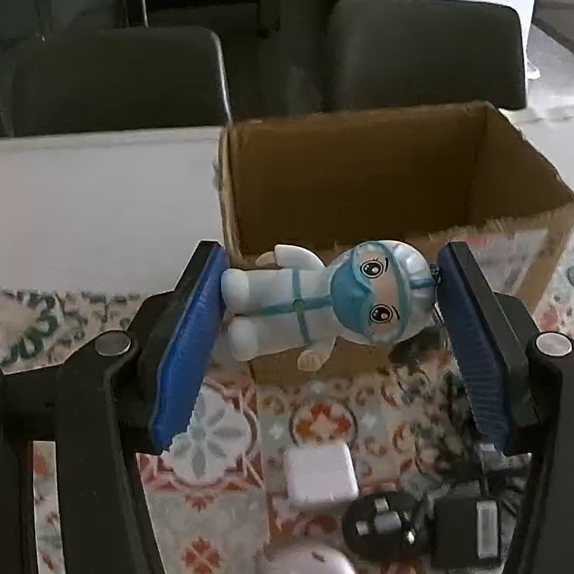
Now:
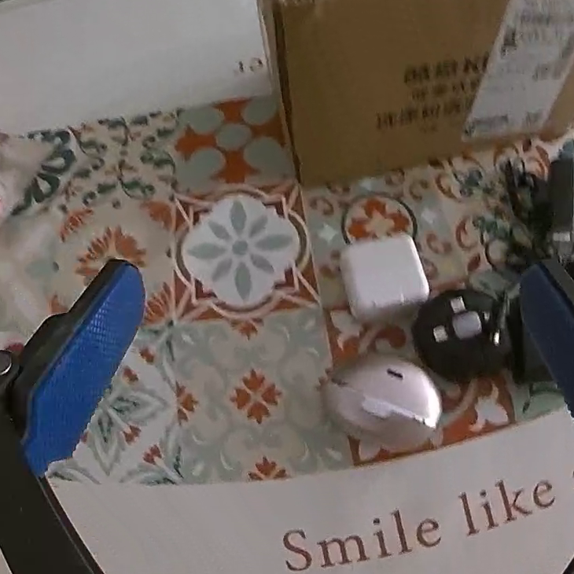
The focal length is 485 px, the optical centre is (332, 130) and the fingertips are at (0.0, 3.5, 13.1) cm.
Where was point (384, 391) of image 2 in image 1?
[308, 570]
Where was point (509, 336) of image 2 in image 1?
[426, 532]
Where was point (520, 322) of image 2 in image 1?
[436, 520]
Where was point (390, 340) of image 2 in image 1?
[322, 525]
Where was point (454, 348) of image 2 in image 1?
[375, 540]
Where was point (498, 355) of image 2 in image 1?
[414, 548]
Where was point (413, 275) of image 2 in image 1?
[344, 478]
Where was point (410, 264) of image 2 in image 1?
[342, 468]
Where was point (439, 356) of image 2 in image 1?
[363, 544]
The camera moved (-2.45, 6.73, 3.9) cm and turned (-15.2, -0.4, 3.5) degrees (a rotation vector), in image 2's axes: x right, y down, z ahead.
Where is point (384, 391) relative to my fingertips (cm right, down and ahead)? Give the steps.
Same point in image 1: (308, 570)
Lens distortion: too large to triangulate
Estimated depth ≈ 21.8 cm
Right of the camera ≈ 2.6 cm
Down from the camera ≈ 13.2 cm
From the fingertips = (right, down, depth) − fingertips = (2.6, 13.2, 21.8) − (0.0, 3.5, 13.1) = (2.6, 9.7, 8.7) cm
Between the fingers? no
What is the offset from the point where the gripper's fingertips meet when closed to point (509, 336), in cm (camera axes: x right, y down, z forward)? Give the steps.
Same point in image 1: (426, 532)
Lens distortion: too large to triangulate
Estimated depth ≈ 23.9 cm
Right of the camera ≈ 9.8 cm
Down from the camera ≈ 11.5 cm
From the fingertips = (right, down, depth) − fingertips = (9.8, 11.5, 23.9) − (0.0, 3.5, 13.1) = (9.8, 8.0, 10.8) cm
Between the fingers? no
